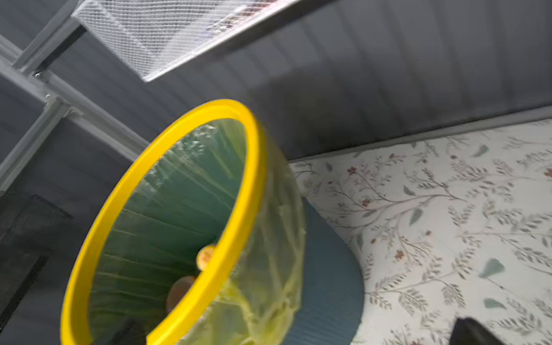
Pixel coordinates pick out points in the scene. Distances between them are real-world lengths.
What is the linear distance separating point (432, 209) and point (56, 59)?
0.772m

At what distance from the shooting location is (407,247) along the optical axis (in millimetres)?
459

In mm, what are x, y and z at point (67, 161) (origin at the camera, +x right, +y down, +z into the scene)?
(-474, -25, 762)

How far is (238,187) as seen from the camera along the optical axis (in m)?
0.453

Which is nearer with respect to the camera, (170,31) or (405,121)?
(170,31)

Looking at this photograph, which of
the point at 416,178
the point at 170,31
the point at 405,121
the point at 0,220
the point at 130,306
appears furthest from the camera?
the point at 0,220

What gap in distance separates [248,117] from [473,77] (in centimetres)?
35.5

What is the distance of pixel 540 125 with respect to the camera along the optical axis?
0.419m

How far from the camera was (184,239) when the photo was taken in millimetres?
469

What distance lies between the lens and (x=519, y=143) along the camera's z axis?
0.428 meters

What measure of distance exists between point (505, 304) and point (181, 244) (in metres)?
0.417

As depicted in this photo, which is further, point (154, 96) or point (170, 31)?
point (154, 96)

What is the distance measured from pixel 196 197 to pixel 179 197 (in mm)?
23

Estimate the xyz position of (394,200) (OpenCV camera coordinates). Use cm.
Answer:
(19.7, 4.3, 51.1)

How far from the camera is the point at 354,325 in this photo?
17.29 inches

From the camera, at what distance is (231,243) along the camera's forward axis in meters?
0.242

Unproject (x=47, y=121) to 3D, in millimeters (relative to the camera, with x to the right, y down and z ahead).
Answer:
(-498, -107, 728)

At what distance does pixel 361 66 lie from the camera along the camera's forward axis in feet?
1.587

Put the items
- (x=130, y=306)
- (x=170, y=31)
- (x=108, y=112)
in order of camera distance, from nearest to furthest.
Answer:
(x=170, y=31), (x=130, y=306), (x=108, y=112)

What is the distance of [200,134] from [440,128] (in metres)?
0.411

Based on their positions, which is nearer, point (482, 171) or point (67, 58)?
point (482, 171)

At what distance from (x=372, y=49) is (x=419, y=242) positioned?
0.274 metres

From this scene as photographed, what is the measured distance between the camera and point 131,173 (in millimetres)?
424
